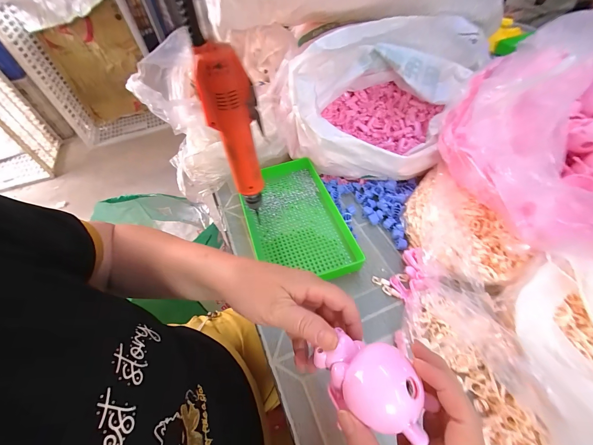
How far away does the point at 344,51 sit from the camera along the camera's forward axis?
49.5 centimetres

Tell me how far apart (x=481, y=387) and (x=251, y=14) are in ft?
2.43

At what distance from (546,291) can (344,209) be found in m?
0.27

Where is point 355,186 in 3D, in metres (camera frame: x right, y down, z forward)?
(0.111, -0.068, 0.490)

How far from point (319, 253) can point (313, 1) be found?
51.2 centimetres

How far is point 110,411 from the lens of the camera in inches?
6.62

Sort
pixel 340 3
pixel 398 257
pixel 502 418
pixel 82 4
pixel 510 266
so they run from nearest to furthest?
pixel 502 418 → pixel 510 266 → pixel 398 257 → pixel 340 3 → pixel 82 4

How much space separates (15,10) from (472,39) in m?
2.19

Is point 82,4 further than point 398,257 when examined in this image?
Yes

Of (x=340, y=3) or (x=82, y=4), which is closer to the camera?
(x=340, y=3)

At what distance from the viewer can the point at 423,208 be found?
40.2 centimetres

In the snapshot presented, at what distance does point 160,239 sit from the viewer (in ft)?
1.04

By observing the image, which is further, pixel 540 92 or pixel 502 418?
pixel 540 92

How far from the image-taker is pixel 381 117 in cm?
57.3

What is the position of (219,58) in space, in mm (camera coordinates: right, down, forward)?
(-60, -127, 200)

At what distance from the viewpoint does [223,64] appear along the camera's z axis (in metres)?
0.20

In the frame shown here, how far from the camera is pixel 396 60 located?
1.618 feet

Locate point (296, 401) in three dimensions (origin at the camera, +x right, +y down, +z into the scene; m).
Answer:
(0.000, 0.211, 0.305)

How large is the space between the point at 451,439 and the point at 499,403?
0.17m

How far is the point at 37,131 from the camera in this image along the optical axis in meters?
1.72

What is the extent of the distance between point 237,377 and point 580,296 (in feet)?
1.39

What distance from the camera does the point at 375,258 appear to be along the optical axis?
0.41 m

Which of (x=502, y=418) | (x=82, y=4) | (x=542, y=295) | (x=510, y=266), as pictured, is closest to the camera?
(x=502, y=418)
